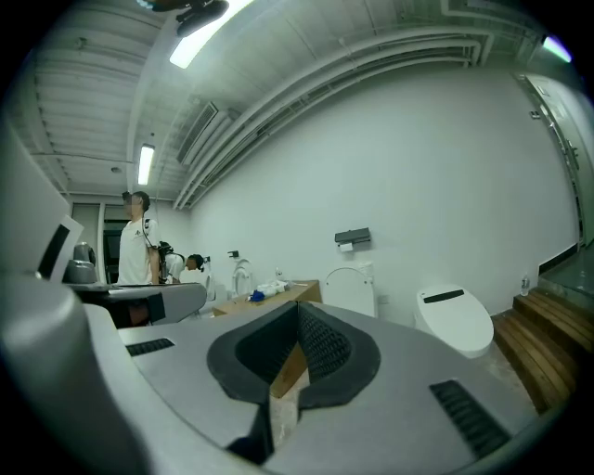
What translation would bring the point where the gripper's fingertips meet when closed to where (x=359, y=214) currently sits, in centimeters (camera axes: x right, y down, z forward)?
(52.5, -21.0, 103.9)

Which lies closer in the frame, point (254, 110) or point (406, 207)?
point (406, 207)

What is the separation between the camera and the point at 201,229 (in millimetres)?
2904

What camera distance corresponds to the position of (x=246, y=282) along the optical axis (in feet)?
4.98

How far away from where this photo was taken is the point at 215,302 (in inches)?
73.75

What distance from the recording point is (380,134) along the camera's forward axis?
0.99m

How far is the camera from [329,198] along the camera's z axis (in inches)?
50.61

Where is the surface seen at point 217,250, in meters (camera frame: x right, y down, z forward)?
(-1.577, 0.347, 2.484)

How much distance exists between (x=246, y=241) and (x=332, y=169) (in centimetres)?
149.0

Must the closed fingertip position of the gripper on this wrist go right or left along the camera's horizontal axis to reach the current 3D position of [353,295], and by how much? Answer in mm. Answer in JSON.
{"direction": "right", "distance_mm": 379}

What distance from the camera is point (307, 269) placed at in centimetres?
143.5

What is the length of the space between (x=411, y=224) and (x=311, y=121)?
4.857ft

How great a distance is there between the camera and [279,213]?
160.8 cm

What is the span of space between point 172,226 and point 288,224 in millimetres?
3499

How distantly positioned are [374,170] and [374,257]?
74.2 centimetres

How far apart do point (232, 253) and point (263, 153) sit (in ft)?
5.20

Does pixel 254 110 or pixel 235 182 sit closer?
pixel 254 110

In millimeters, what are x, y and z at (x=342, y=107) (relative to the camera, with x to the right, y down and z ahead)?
(459, -1325, 1148)

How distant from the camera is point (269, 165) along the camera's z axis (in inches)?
66.54

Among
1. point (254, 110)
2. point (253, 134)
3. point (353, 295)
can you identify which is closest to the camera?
point (353, 295)

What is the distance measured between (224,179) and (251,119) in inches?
49.65

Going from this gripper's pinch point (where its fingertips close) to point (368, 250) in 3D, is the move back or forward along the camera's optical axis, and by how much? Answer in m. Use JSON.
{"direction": "forward", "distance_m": 1.013}

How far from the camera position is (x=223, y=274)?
2.40 metres

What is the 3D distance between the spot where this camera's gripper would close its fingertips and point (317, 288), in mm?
1325

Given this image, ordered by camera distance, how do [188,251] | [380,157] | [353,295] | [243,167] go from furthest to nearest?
[188,251] > [243,167] > [380,157] > [353,295]

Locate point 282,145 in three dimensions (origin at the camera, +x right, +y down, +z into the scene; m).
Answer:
(-0.206, -1.089, 1.570)

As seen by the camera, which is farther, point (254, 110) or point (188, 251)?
point (188, 251)
